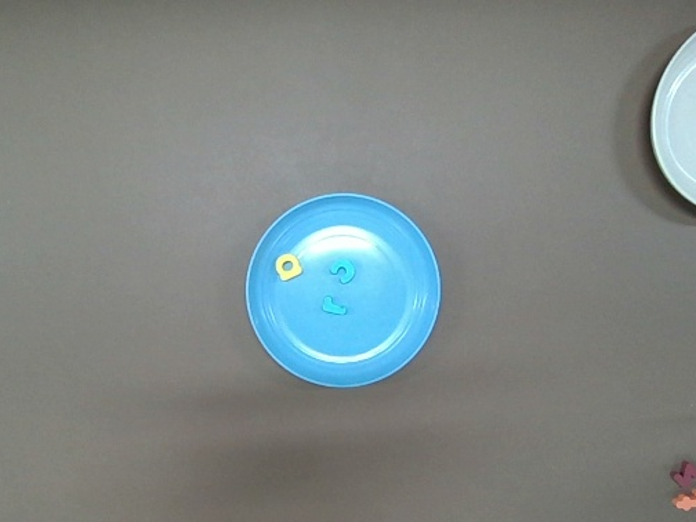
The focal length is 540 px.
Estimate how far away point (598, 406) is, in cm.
57.9
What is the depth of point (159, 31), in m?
0.536
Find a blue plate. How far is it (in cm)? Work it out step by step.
Location: (390, 332)
Endpoints: (246, 290), (441, 290)
Span in pixels = 441 − 246 = 195 px
Physical span ≈ 19.8 cm
Depth = focal length × physical span ÷ span in pixels = 540 × 19.8 ÷ 195 = 54.8 cm
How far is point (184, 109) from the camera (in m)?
0.546
